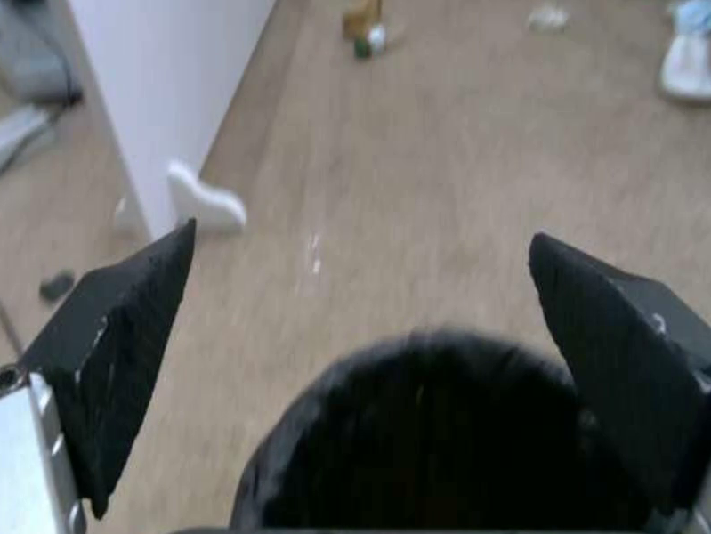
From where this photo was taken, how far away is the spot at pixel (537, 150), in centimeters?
93.4 cm

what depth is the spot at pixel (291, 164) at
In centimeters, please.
97.5 cm

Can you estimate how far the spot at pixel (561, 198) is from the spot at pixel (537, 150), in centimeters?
13.2 cm

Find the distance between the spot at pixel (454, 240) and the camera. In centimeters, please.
78.8 cm

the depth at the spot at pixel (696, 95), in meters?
0.965 m

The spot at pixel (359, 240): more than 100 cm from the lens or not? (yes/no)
No

